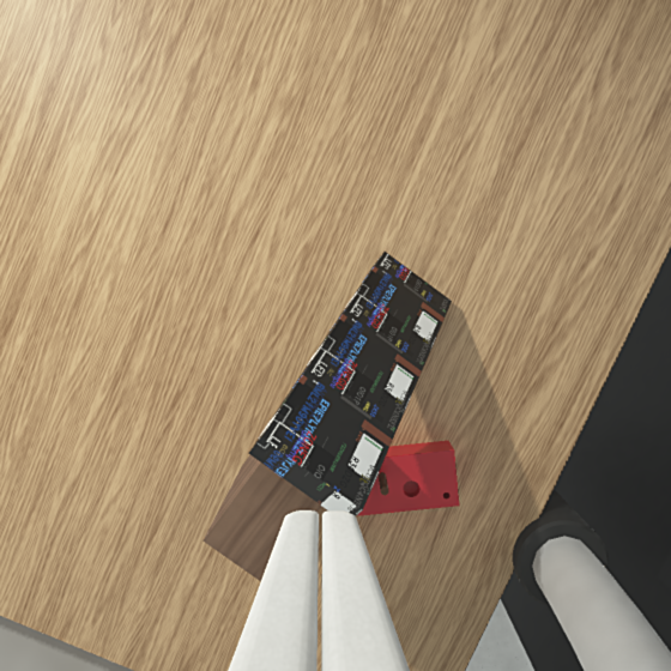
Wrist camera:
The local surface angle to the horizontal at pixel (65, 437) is 0 degrees.
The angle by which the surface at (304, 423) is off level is 54 degrees.
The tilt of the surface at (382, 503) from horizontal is 0 degrees.
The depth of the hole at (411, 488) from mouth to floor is 1.1 centimetres.
